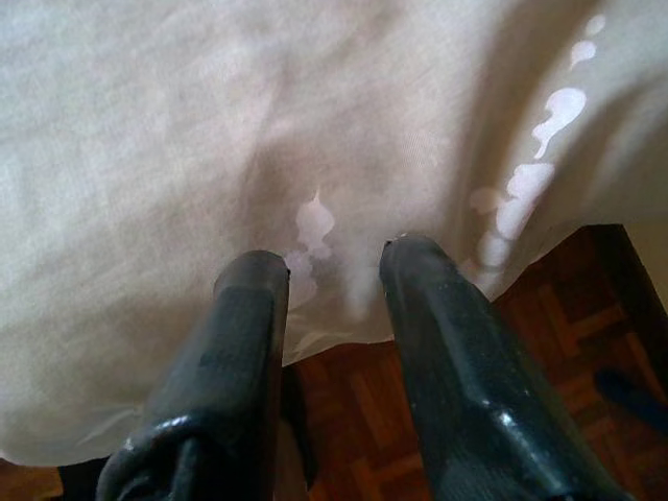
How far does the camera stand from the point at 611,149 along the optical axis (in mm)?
118

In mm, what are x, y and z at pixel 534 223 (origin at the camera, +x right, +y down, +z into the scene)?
(60, -6, 127)

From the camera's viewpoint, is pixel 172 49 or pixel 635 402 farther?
pixel 635 402

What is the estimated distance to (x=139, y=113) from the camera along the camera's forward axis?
0.320 feet

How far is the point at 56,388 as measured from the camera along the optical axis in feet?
0.36

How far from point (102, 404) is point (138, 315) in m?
0.03

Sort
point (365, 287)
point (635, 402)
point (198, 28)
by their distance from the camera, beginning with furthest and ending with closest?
point (635, 402) → point (365, 287) → point (198, 28)

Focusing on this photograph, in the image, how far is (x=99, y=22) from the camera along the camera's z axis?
9.6cm

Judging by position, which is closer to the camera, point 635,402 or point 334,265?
point 334,265

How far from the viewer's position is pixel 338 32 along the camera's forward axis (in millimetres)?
103

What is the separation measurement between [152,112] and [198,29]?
22 mm

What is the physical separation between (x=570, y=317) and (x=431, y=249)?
878 millimetres

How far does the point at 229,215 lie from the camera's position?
107mm

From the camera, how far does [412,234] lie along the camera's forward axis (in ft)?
0.35

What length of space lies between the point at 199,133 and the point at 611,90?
0.10 meters

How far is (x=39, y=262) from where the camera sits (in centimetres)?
9.8

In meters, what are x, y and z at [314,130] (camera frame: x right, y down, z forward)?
(-0.005, -0.029, 0.107)

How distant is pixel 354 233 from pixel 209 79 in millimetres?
51

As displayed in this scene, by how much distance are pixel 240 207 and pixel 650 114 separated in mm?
109

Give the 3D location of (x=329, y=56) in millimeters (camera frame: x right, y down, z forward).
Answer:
(-1, -47, 105)

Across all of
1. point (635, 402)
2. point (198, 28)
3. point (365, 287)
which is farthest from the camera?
point (635, 402)

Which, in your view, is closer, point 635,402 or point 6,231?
point 6,231

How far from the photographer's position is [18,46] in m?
0.10
